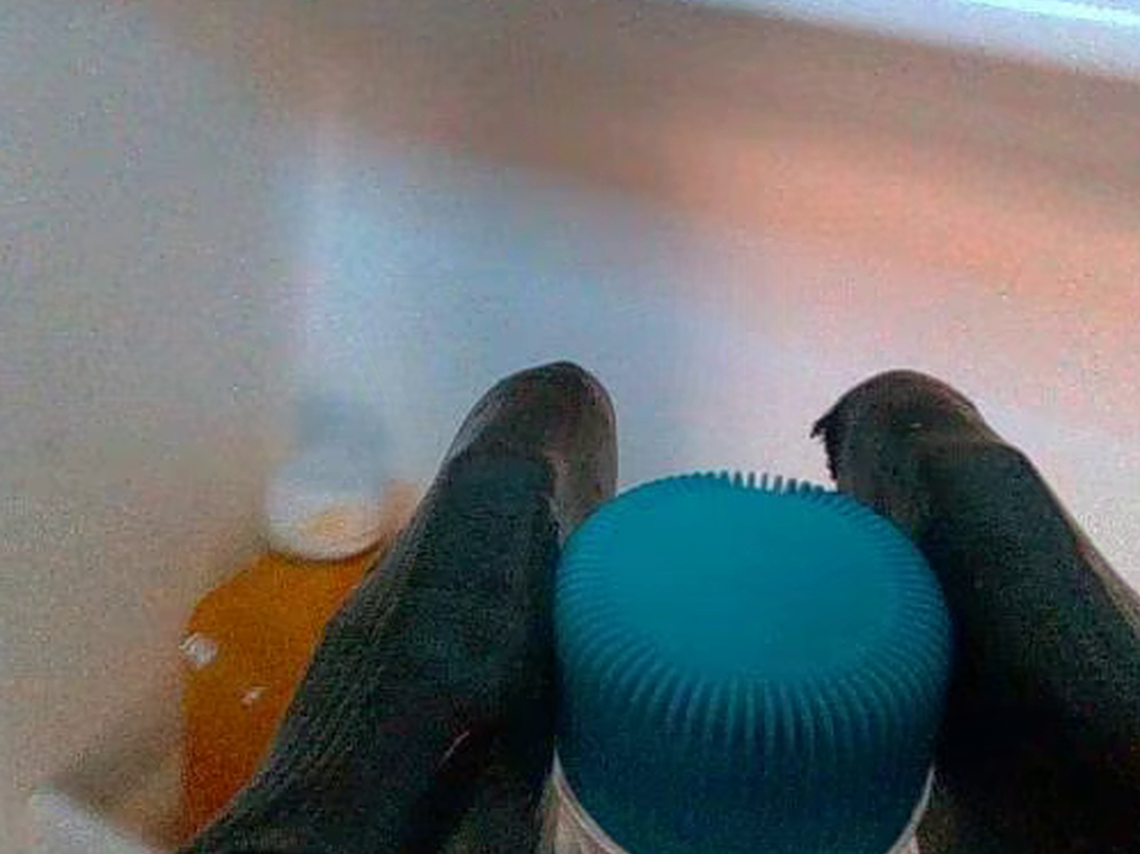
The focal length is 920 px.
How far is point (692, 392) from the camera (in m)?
0.211
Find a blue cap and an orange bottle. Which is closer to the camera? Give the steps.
Blue cap: at (754, 626), depth ≈ 6.4 cm
Orange bottle: at (255, 630), depth ≈ 22.6 cm
Compare the depths: 6.4 < 22.6
Closer: blue cap
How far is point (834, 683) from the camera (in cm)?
6.0
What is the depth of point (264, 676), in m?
0.226
